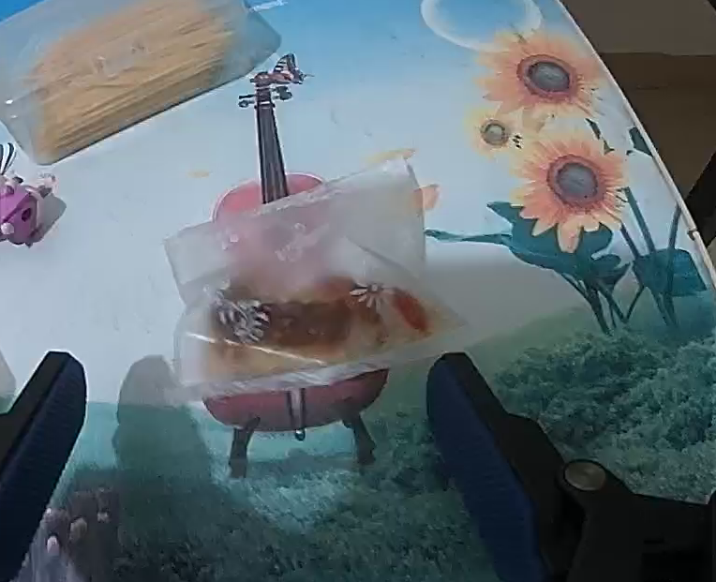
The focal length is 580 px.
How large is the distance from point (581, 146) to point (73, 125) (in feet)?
0.56

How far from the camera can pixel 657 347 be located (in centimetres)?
13.9

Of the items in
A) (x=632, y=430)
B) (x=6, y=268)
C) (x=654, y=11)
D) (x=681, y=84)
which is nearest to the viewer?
(x=632, y=430)

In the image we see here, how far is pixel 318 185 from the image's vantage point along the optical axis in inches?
6.57

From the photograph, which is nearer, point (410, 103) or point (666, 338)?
point (666, 338)

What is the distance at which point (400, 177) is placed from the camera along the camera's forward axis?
165 mm

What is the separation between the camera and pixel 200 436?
0.13 meters

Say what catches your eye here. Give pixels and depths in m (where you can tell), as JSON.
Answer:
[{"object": "clear plastic bag", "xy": [311, 286]}, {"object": "printed table", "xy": [583, 389], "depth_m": 0.134}]

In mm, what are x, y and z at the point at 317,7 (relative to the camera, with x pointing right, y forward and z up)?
(-14, 209, 113)

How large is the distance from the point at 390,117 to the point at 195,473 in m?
0.12

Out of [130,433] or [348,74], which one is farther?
[348,74]

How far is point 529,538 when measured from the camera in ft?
0.24

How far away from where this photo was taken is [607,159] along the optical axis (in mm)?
168

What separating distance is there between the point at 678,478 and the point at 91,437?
0.481ft

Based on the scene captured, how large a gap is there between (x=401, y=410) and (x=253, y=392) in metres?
0.04

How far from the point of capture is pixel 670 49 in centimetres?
84.1

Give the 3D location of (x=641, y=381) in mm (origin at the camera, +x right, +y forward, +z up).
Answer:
(74, 134, -25)

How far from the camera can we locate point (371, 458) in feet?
0.42
